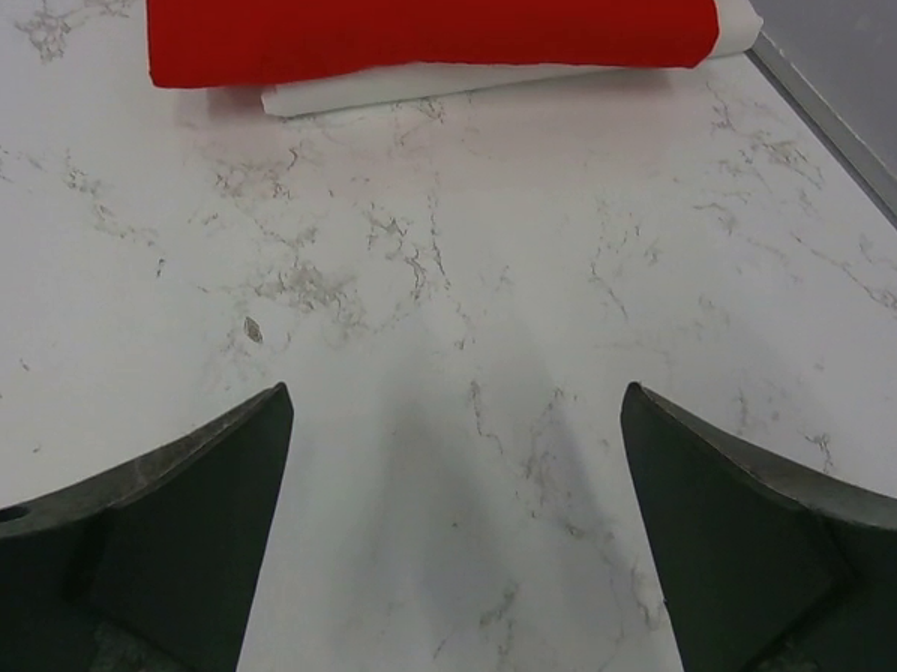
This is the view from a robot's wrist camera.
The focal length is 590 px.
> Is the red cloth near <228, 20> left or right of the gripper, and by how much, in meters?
Left 0.099 meters.
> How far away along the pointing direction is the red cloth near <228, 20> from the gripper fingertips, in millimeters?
Approx. 183 millimeters.
